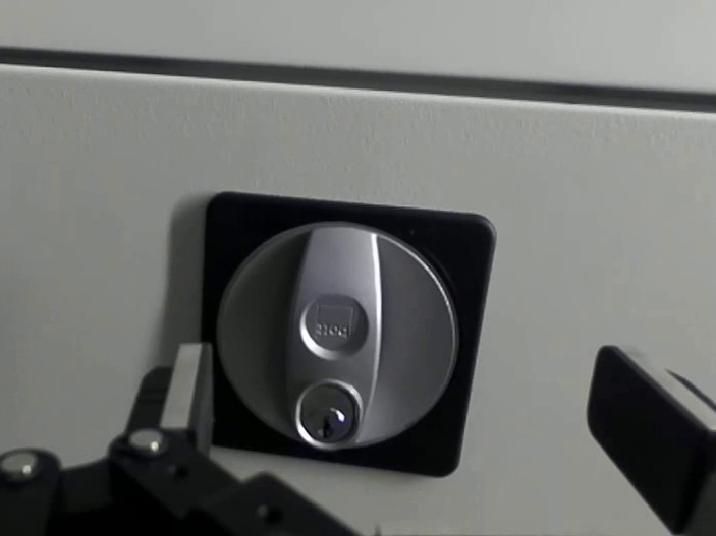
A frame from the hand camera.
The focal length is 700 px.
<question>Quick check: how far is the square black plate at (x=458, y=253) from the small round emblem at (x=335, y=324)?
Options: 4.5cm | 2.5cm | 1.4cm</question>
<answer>4.5cm</answer>
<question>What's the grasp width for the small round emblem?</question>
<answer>1.9cm</answer>
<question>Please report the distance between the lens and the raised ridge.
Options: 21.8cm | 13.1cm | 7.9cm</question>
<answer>21.8cm</answer>
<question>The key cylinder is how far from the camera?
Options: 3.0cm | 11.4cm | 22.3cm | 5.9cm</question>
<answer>22.3cm</answer>
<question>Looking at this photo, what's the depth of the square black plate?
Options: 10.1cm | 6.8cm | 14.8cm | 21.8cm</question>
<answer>21.8cm</answer>
